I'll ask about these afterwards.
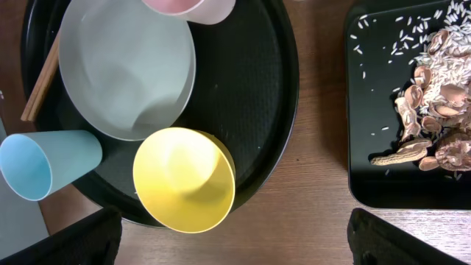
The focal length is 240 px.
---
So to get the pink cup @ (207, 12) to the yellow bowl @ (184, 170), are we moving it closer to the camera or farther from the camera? Farther.
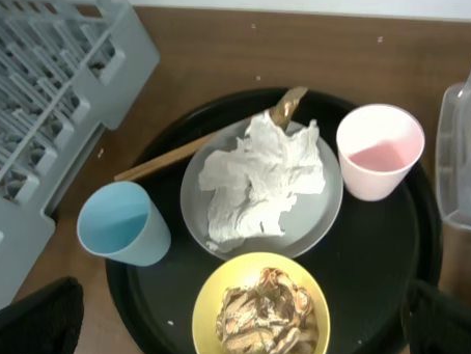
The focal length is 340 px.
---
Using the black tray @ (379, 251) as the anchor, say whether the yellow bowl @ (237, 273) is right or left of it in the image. Left.
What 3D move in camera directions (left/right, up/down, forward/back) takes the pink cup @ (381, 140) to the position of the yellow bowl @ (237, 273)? 0.151m to the left, 0.133m down, 0.025m back.
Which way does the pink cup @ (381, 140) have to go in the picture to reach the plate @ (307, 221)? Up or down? Down.
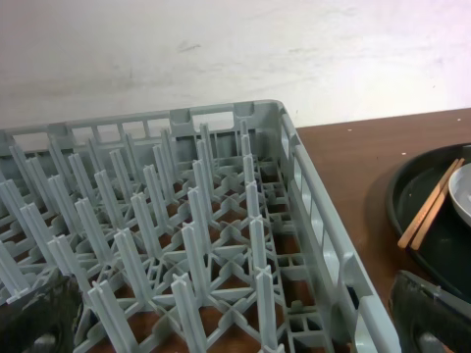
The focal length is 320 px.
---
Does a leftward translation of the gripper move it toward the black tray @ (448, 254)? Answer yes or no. No.
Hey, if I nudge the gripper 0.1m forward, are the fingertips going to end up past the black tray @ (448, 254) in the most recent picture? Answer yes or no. No.
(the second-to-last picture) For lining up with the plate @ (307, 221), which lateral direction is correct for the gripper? Right.
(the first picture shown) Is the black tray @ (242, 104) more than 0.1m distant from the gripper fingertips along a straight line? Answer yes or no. Yes.
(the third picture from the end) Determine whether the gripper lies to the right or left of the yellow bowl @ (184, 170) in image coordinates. Right.
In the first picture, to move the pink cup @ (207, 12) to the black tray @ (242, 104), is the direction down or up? Down.
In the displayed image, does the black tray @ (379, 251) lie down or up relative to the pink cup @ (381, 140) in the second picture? Down.
